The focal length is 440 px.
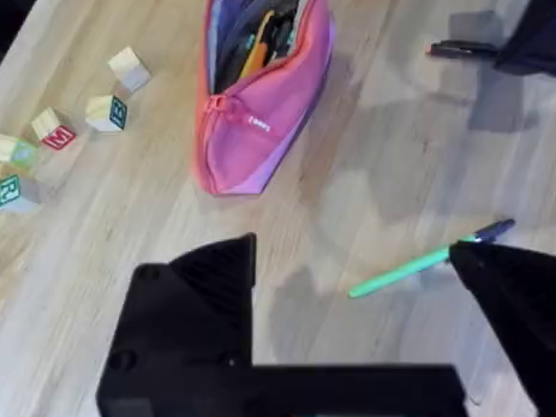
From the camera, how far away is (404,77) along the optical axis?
1.422 ft

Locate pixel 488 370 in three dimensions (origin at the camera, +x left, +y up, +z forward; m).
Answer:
(-0.164, -0.127, 0.350)

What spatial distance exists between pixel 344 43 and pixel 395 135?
0.12 meters

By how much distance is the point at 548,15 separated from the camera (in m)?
0.25

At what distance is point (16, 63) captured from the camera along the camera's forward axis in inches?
21.46

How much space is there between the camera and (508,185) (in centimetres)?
38.6

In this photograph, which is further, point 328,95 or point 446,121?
point 328,95

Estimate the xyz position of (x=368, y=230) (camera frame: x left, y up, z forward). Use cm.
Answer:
(-8.1, -2.0, 39.9)

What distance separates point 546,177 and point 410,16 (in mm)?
204

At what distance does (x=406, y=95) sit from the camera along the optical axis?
428mm

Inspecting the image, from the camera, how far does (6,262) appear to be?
18.41 inches

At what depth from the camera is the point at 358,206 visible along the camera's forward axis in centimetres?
40.7

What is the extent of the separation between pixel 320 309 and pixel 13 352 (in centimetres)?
32.0

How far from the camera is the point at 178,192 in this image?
17.63 inches

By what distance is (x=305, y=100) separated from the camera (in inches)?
15.67

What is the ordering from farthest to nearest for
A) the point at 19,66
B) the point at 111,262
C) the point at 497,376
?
the point at 19,66 → the point at 111,262 → the point at 497,376

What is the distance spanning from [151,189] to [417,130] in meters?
0.27

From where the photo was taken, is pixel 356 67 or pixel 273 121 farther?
pixel 356 67

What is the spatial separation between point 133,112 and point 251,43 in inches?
6.15

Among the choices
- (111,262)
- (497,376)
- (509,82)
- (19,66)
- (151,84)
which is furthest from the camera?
(19,66)

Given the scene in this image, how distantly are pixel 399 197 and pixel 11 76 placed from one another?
495mm

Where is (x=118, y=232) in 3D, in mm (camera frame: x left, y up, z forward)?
(167, -25, 449)

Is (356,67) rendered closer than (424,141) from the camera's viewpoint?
No
